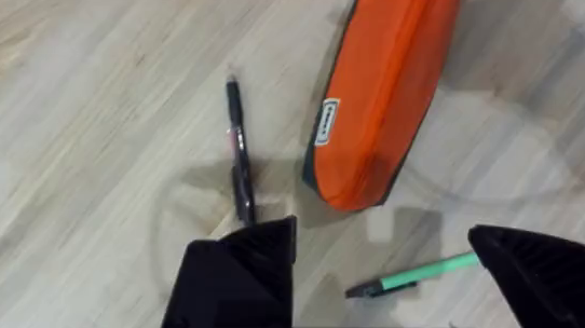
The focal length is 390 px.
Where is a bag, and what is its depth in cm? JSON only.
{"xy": [388, 91], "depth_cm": 25.3}
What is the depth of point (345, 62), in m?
0.285
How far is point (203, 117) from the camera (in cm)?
34.5
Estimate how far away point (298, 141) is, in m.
0.349
